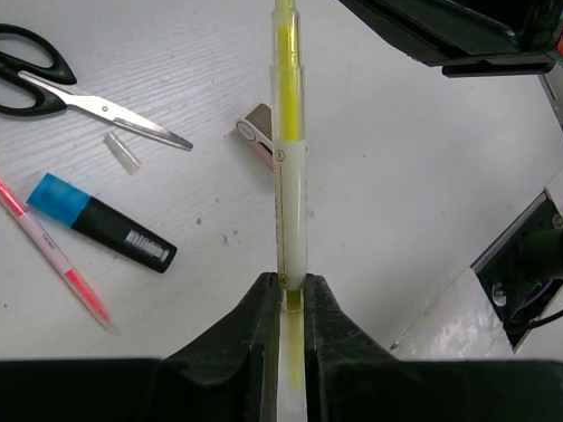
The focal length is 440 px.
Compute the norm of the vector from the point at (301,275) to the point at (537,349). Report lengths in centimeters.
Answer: 54.1 cm
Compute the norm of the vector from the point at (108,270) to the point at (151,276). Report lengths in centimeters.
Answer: 3.1 cm
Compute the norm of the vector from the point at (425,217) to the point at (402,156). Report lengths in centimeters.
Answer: 7.3 cm
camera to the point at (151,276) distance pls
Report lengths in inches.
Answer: 13.5 in
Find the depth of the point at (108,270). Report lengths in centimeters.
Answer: 33.0 cm
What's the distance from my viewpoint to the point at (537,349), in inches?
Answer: 21.1 in
